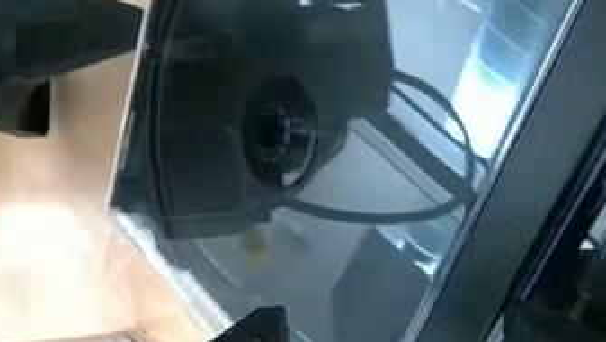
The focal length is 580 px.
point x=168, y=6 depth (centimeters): 20
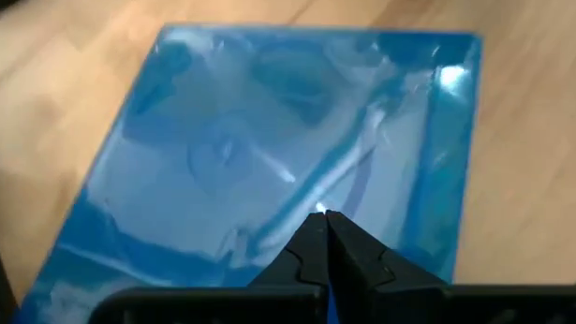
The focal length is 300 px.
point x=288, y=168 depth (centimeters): 16
